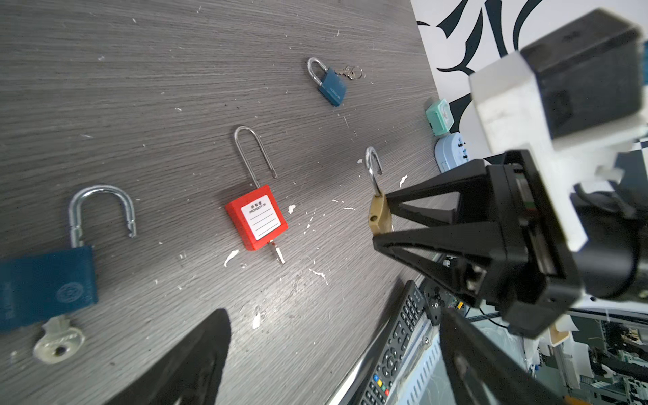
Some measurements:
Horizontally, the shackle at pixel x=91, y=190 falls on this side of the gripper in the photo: left
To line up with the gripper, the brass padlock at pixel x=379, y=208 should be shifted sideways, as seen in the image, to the left.
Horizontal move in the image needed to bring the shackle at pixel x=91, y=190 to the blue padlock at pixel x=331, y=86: right.
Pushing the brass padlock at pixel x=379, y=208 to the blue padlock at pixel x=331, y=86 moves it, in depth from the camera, farther
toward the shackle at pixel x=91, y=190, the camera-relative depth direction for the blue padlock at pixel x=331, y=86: closer
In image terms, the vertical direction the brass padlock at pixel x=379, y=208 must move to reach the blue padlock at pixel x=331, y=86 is up.
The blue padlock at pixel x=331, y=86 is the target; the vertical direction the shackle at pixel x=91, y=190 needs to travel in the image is up.
